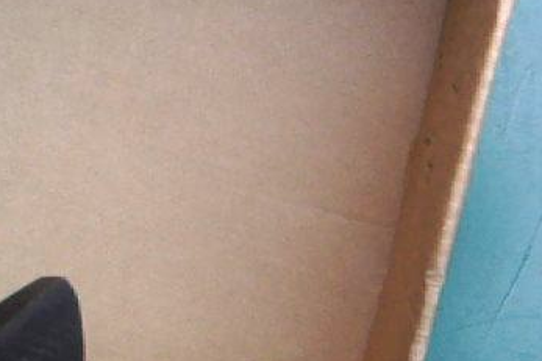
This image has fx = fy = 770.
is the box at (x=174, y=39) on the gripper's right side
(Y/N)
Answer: N
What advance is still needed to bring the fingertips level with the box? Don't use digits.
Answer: seventeen centimetres
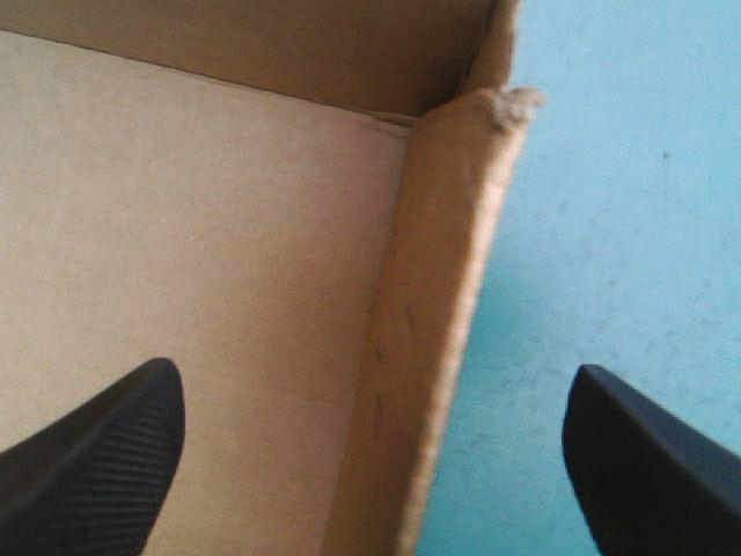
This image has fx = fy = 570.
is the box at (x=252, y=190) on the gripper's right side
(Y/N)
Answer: N
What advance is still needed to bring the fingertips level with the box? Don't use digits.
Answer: seven centimetres
